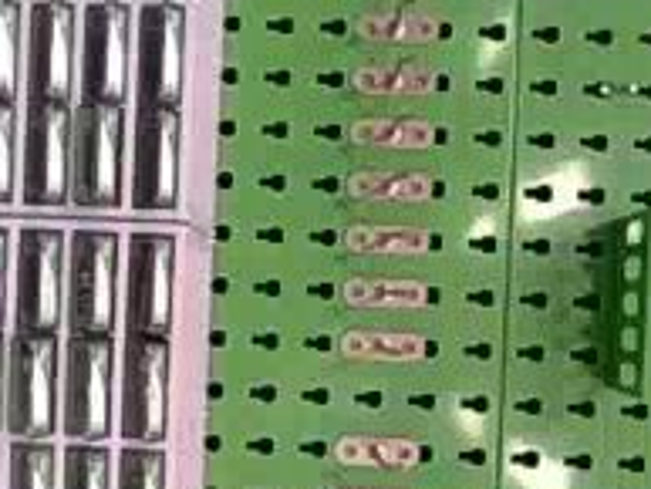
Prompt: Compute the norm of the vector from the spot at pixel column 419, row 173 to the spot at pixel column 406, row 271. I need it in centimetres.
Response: 9.2

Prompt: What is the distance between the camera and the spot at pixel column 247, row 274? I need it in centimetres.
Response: 68.4

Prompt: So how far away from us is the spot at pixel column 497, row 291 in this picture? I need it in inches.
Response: 27.0

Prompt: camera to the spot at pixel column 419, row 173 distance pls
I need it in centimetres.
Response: 69.5

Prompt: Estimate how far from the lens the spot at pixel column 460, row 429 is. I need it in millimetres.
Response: 676

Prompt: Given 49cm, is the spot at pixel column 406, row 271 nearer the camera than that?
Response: No

